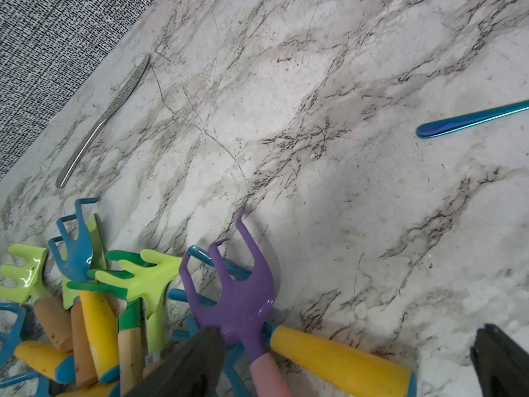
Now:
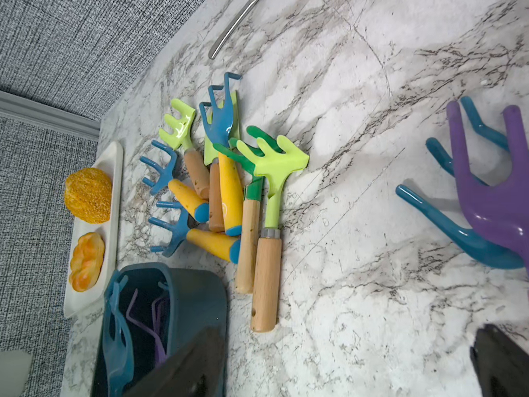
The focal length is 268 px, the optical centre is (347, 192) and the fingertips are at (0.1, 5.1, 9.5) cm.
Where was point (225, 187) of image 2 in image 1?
[92, 328]
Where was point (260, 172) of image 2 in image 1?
[135, 294]
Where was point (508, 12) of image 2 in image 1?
[315, 102]
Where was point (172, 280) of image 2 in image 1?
out of view
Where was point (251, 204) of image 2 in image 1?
[127, 335]
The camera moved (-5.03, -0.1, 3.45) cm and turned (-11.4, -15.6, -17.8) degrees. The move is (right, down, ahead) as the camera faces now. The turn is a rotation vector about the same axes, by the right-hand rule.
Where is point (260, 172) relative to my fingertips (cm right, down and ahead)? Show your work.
In image 1: (135, 294)
Lens distortion: small
Without the rotation = (135, 294) rotated by (11.4, 15.6, 17.8) degrees = (229, 180)
Parallax in x = 229 - 260 = -31 px
Pixels from centre = 229 - 347 = -118 px
Depth = (focal length * move right - pixels from centre * move ahead) / parallax = (268 * (-5.03) - (-118) * 3.45) / (-31) = (-1348.04 - (-407.1)) / (-31) = -940.94 / (-31) = 30.4 cm
Right of the camera ~ -9.9 cm
Down from the camera ~ -2.1 cm
Offset = (right, down, depth) - fingertips = (-9.9, -2.1, 30.4) - (0.1, 5.1, 9.5) = (-10.0, -7.2, 20.9) cm
Between the fingers? no
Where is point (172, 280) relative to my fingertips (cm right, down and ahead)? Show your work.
In image 1: out of view, so can't triangulate
Depth by eye ~ 27.0 cm
Right of the camera ~ -17.7 cm
Down from the camera ~ 8.4 cm
Offset = (right, down, depth) - fingertips = (-17.7, 8.4, 27.0) - (0.1, 5.1, 9.5) = (-17.8, 3.3, 17.5) cm
Between the fingers? no
